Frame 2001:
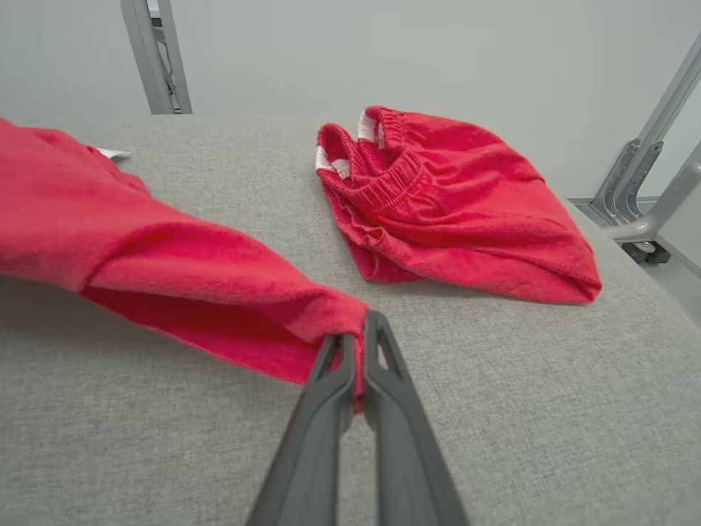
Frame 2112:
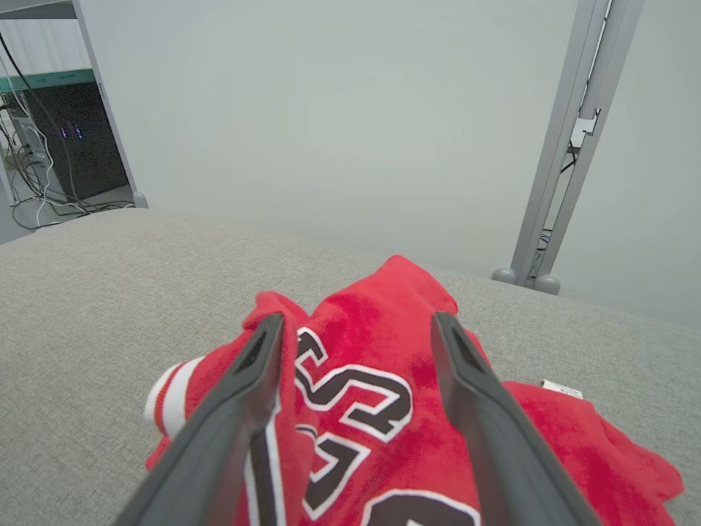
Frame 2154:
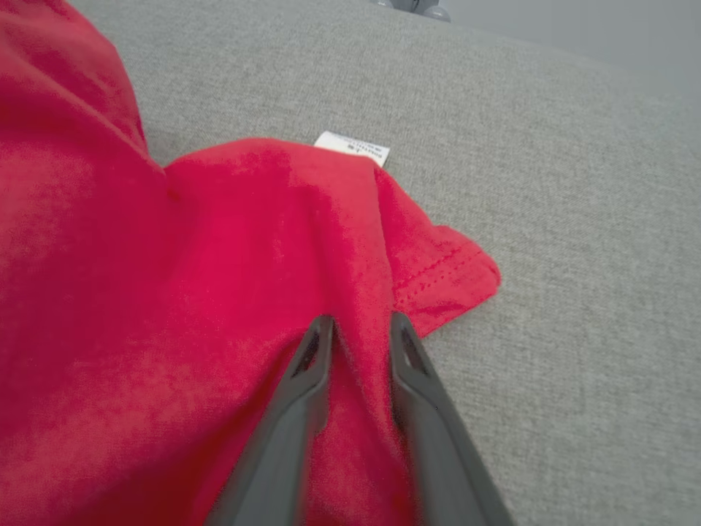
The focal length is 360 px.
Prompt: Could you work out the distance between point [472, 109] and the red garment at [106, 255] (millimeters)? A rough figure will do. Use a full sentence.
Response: Measured in 3D, the distance from point [472, 109] to the red garment at [106, 255] is 157 millimeters.

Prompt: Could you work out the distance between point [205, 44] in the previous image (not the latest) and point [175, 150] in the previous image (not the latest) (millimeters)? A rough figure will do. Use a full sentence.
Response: Measured point to point, point [205, 44] in the previous image (not the latest) and point [175, 150] in the previous image (not the latest) are 259 millimeters apart.

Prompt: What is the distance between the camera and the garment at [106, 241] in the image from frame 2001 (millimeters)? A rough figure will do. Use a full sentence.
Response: The photo places the garment at [106, 241] in the image from frame 2001 at a depth of 118 millimeters.

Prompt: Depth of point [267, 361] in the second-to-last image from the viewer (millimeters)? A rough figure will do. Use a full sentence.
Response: The camera depth at point [267, 361] in the second-to-last image is 86 millimeters.

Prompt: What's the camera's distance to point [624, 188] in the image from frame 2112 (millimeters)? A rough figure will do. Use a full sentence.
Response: Point [624, 188] in the image from frame 2112 has a depth from the camera of 488 millimeters.

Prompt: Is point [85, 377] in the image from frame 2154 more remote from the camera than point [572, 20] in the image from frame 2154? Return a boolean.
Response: false

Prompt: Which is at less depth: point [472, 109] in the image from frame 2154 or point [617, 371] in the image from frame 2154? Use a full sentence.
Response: Point [472, 109] in the image from frame 2154 and point [617, 371] in the image from frame 2154 differ in depth, and the closer of them is point [617, 371] in the image from frame 2154.

